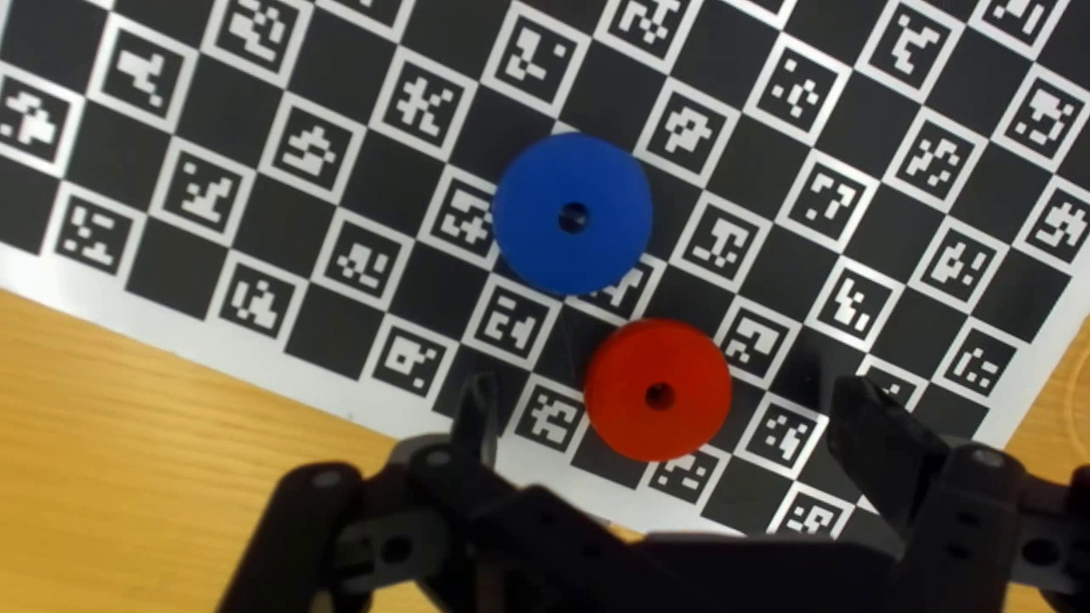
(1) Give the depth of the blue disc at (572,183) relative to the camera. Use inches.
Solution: 6 in
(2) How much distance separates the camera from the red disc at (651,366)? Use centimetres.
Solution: 15 cm
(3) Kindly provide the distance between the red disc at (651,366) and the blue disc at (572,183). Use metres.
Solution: 0.05 m
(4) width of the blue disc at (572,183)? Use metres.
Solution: 0.04 m
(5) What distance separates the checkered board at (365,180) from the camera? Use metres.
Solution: 0.15 m
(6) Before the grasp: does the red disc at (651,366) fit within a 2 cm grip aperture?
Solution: no
